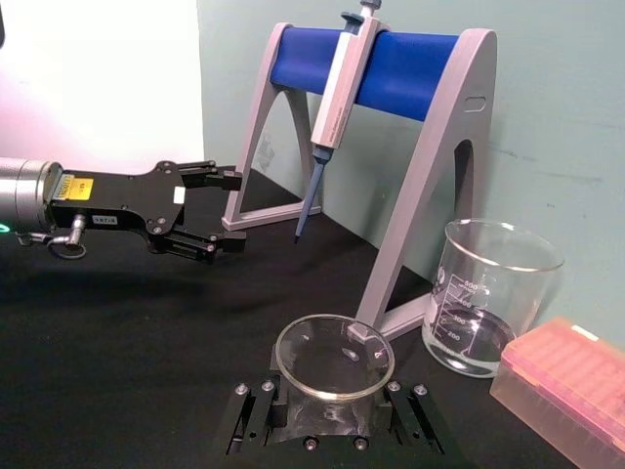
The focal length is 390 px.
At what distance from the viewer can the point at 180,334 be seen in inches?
14.12

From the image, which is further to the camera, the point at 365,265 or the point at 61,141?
the point at 61,141

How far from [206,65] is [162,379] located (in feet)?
2.78

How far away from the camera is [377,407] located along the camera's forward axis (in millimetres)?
139

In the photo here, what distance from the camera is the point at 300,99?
1.763 feet

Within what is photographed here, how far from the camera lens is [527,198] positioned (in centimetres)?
36.5

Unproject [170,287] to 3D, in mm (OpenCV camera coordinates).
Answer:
(-154, 58, 423)

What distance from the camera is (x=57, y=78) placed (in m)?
0.84

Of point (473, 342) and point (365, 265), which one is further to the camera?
point (365, 265)

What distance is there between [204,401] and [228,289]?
149 mm

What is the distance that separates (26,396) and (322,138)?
1.055 ft

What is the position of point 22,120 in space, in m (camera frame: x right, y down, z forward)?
(-0.639, -0.254, 0.848)

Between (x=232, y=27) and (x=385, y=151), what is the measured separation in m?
0.50

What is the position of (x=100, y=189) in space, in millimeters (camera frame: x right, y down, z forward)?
(-169, -37, 308)

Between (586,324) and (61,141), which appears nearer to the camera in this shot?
(586,324)

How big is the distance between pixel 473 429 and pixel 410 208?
7.03 inches

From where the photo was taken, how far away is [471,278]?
0.31 m

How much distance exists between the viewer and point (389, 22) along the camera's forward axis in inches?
18.08

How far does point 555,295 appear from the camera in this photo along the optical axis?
0.36 m

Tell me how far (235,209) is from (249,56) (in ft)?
1.26

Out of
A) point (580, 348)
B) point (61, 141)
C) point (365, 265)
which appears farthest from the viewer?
point (61, 141)

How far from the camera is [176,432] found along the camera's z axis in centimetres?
27.0

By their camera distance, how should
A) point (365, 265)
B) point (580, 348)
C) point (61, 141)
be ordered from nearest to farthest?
point (580, 348) → point (365, 265) → point (61, 141)
